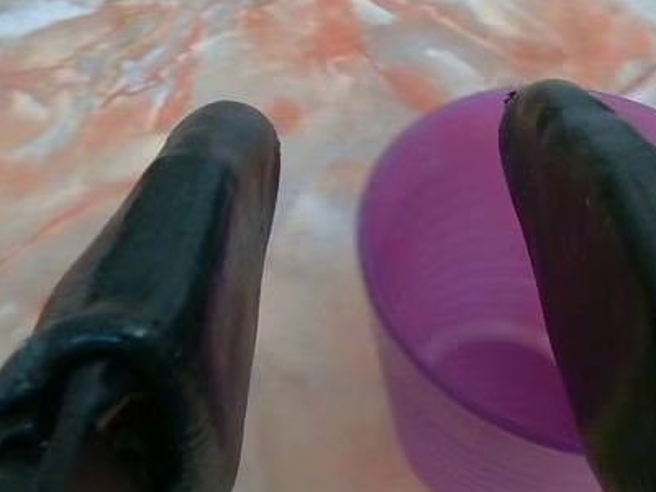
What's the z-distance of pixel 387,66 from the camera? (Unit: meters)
0.262 meters.
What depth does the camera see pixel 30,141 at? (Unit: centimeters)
24.5 centimeters.
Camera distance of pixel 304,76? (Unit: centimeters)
26.0 centimeters.
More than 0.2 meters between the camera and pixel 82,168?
Yes.
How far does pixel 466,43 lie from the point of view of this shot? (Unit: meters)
0.270 meters.
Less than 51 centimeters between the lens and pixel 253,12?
Yes.
